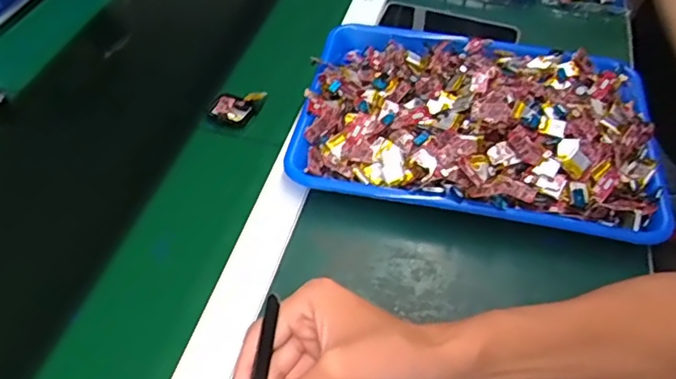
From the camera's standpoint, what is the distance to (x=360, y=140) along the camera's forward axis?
20.53 inches

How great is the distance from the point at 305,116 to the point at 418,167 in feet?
0.394

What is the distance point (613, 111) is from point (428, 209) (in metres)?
0.216

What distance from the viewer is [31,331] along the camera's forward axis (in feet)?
2.749

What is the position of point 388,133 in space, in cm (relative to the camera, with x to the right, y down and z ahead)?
(4.7, -5.2, 53.6)

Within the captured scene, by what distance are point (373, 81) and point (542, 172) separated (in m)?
0.192

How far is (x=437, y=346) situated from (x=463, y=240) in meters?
0.173

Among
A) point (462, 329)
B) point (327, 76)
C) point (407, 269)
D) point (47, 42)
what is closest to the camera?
point (462, 329)

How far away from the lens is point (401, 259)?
1.569ft

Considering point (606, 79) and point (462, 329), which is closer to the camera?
point (462, 329)

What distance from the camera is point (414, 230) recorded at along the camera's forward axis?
19.54 inches

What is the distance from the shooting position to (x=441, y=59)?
23.81 inches

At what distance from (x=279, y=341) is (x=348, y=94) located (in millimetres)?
287

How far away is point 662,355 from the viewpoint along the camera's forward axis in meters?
0.380

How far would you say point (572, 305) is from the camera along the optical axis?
1.233 feet

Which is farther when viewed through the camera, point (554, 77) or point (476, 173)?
point (554, 77)

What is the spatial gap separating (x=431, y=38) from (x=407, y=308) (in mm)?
316

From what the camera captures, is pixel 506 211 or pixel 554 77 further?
pixel 554 77

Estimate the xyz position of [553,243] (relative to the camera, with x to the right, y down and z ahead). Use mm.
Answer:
(180, 45, 484)

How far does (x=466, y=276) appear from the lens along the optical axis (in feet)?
1.558

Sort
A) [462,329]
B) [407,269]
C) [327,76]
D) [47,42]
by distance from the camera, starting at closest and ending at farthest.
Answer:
[462,329], [407,269], [327,76], [47,42]

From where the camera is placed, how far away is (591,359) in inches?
14.76

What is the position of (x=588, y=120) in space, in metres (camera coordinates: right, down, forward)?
(0.219, -0.060, 0.508)
